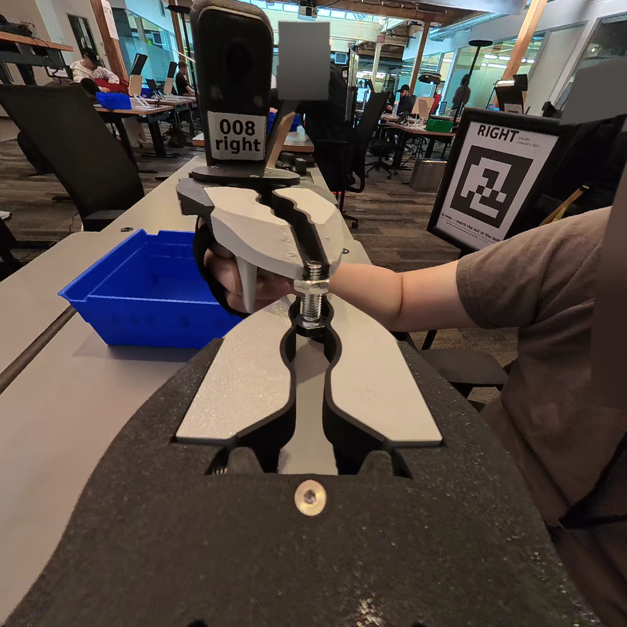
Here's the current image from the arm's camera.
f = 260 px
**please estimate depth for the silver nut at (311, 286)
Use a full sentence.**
From the viewpoint of this photo, the silver nut at (311, 286) is 4.0 inches away.

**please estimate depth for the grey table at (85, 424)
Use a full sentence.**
From the viewpoint of this photo, the grey table at (85, 424) is 12.1 inches away.

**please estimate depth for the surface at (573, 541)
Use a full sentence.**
From the viewpoint of this photo, the surface at (573, 541) is 10.6 inches away.

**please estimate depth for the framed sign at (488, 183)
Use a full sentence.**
From the viewpoint of this photo, the framed sign at (488, 183) is 24.9 inches away.

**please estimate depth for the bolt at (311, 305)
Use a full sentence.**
From the viewpoint of this photo, the bolt at (311, 305) is 4.3 inches away.

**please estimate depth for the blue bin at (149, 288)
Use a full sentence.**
From the viewpoint of this photo, the blue bin at (149, 288) is 20.1 inches away.

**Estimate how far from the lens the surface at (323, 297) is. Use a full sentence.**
Along the camera's viewing axis, the surface at (323, 297) is 4.7 inches out.

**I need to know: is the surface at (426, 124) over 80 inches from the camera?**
yes

